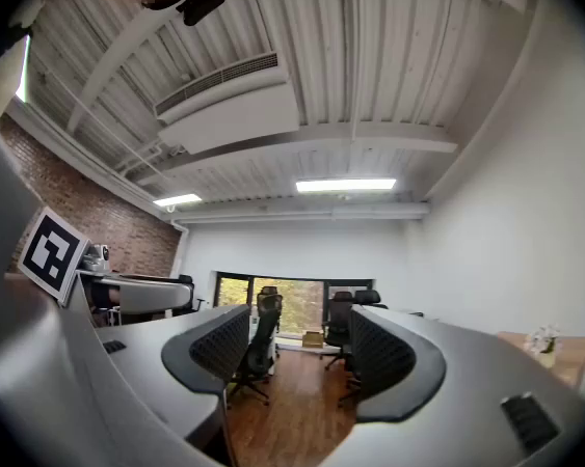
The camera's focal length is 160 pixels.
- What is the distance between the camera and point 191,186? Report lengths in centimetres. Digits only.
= 243.7
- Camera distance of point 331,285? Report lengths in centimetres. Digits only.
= 259.6
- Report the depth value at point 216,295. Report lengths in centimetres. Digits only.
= 311.5
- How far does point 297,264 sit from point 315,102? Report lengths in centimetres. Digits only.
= 225.6
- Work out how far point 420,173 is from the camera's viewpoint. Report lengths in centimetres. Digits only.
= 175.5
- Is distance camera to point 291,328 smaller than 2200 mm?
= no
